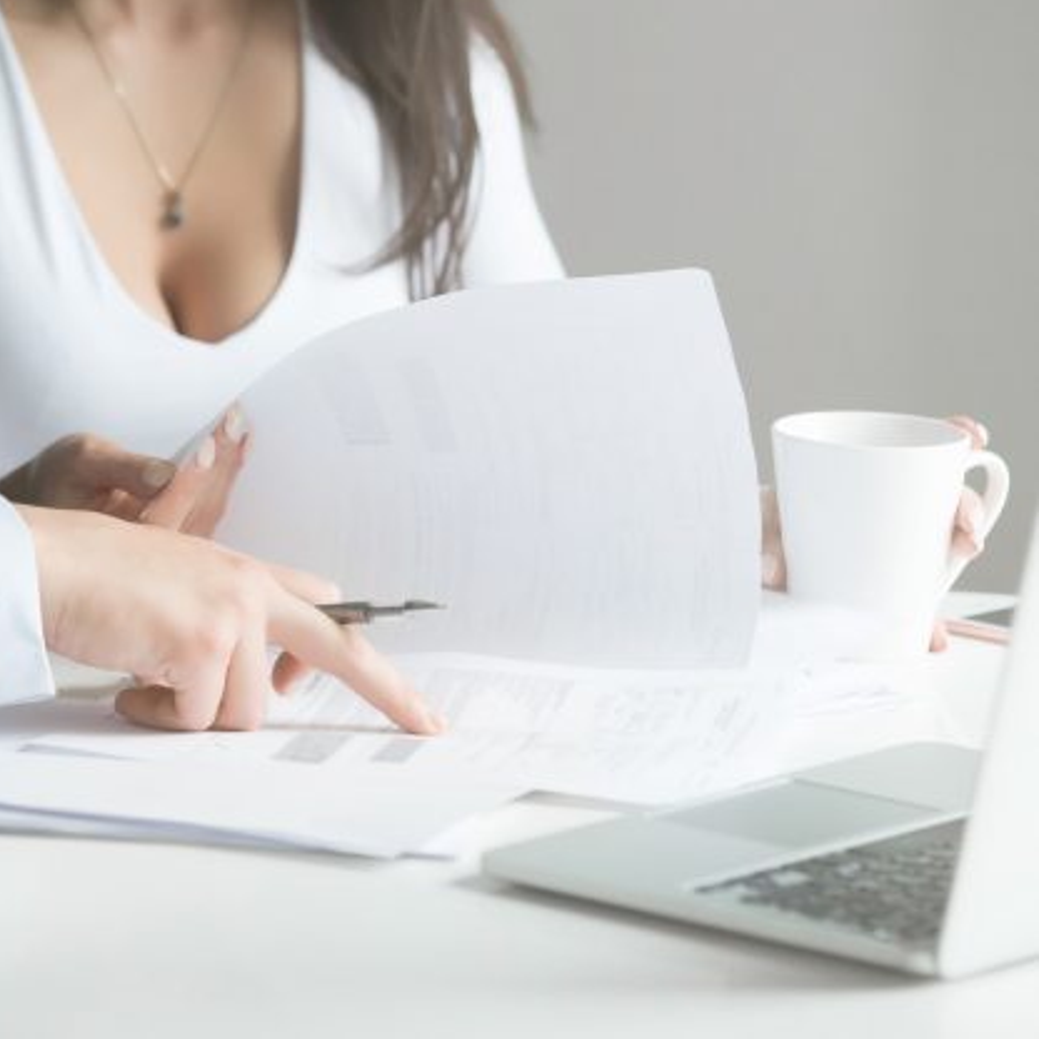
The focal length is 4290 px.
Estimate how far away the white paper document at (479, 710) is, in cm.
158.8
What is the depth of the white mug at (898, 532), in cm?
175.1
